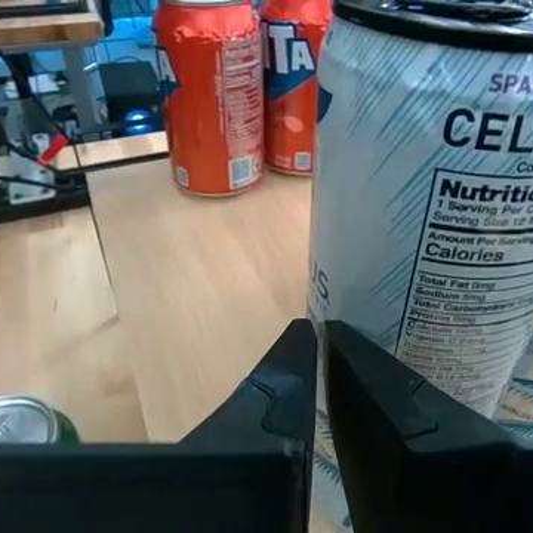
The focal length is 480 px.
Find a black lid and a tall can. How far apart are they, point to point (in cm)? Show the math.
Black lid: at (419, 24), depth ≈ 7.5 cm
Tall can: at (205, 28), depth ≈ 26.0 cm
Difference across the image ≈ 11.0 cm
Depth difference = 26.0 − 7.5 = 18.5 cm
Distance = √(difference across the image² + depth difference²) = √(11.0² + 18.5²) = 21.5 cm
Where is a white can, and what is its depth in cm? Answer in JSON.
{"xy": [478, 110], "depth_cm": 7.5}
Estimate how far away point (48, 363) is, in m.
0.400
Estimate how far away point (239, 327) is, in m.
0.235
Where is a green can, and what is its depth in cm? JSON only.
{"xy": [14, 419], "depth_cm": 21.9}
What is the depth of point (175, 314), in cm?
24.3
